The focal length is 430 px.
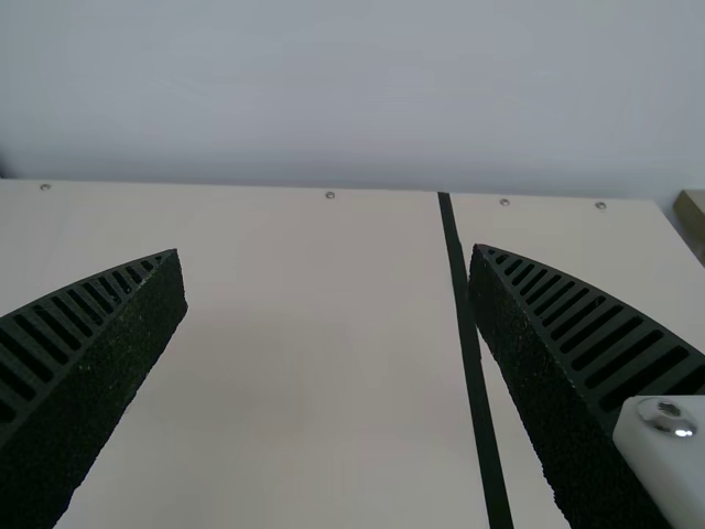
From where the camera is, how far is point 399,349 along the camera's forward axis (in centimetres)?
45.3

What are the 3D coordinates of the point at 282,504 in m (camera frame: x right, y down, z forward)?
(-0.058, 0.195, 0.349)

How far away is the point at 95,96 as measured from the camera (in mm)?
631

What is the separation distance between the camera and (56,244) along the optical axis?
1.863ft

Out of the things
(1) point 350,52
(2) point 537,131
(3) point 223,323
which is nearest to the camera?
(3) point 223,323

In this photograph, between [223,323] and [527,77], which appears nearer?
[223,323]

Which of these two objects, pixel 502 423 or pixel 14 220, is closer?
pixel 502 423

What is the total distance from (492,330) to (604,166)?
0.679 m

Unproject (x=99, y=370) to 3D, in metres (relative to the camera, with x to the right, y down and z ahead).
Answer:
(-0.049, 0.021, 0.083)

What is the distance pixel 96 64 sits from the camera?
599 mm

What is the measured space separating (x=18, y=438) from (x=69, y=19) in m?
0.688

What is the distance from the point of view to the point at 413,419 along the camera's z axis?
1.311 ft

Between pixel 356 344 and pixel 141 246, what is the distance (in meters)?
0.320

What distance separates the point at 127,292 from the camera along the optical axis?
3.81 inches

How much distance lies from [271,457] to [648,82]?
65.9cm

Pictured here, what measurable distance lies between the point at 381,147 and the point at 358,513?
496 mm

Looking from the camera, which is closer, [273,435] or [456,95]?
[273,435]

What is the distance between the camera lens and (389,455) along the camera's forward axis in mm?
377

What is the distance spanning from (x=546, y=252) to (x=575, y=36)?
278 mm

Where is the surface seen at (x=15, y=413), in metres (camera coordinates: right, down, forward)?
(-0.052, 0.023, 0.066)

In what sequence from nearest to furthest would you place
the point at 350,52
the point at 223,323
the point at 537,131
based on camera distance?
the point at 223,323 → the point at 350,52 → the point at 537,131

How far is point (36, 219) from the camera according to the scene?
603 mm

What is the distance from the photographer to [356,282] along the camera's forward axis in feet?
1.710
